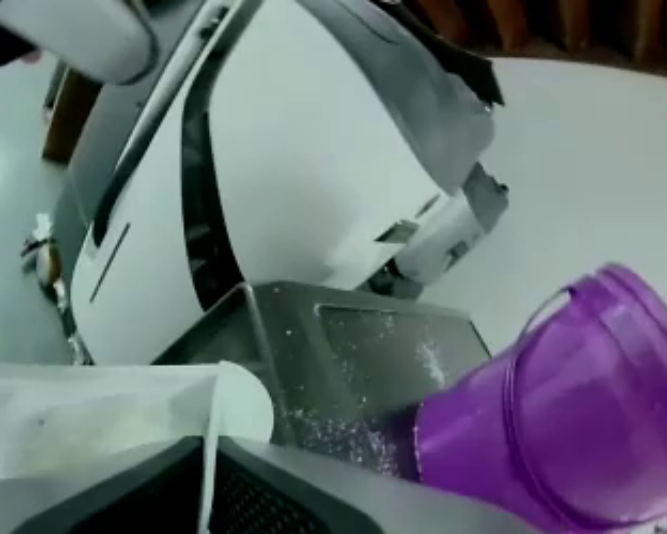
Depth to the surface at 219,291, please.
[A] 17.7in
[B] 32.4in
[A] 17.7in
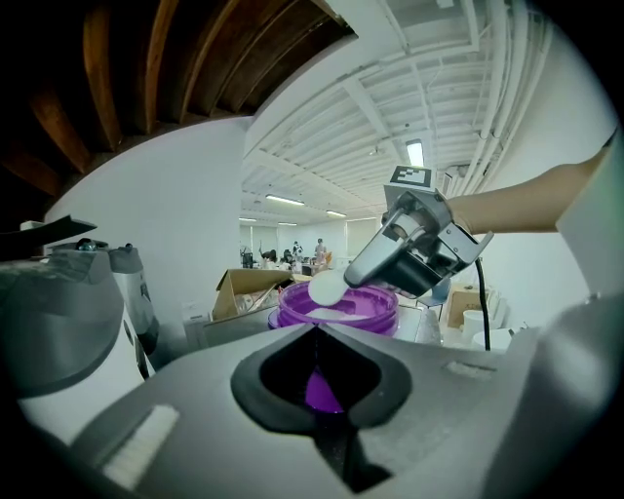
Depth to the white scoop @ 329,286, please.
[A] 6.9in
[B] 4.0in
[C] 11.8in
[A] 6.9in
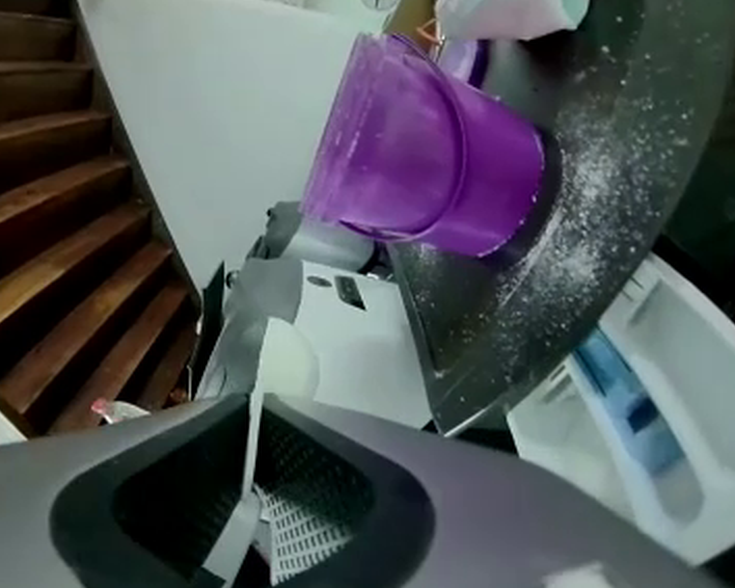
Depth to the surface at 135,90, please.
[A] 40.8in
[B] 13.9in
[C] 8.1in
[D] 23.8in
[A] 40.8in
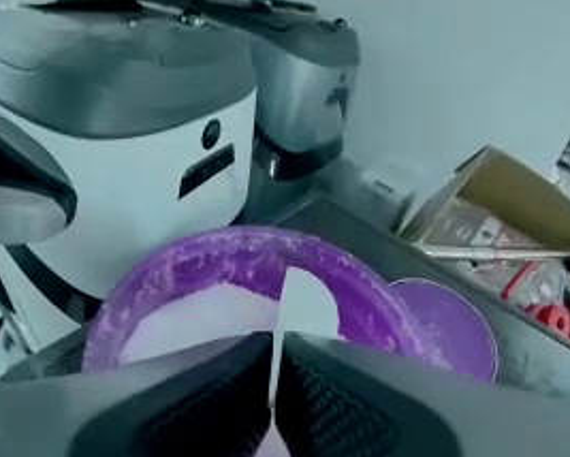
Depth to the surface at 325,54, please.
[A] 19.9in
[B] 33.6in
[B] 33.6in
